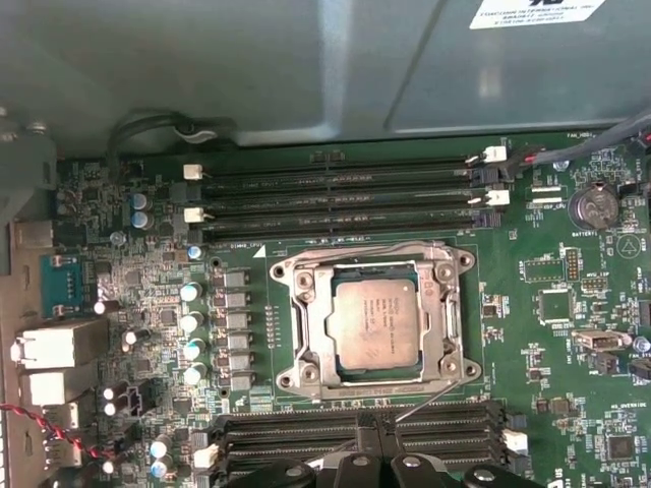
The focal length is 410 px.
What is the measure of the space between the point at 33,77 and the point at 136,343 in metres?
0.131

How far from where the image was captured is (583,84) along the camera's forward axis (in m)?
0.150

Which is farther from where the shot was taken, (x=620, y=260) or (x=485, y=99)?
(x=620, y=260)

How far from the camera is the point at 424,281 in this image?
0.646 ft

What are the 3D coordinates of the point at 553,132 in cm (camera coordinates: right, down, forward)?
(11.8, -6.0, 20.7)

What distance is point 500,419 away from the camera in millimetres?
190

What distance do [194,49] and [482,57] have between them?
8.7 cm

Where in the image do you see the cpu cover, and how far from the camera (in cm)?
[306, 325], 20.0 cm

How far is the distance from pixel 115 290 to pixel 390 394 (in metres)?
0.149

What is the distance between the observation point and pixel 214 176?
0.664 feet

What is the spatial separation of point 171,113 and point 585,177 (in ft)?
0.658

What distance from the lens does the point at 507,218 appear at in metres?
0.205

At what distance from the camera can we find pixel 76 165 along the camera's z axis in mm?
206

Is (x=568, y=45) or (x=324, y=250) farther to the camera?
(x=324, y=250)

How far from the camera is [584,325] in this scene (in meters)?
0.204

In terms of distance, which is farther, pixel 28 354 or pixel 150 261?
pixel 150 261

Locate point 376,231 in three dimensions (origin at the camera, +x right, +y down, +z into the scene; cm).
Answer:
(2.5, -0.8, 20.3)

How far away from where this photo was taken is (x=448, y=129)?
0.647 feet
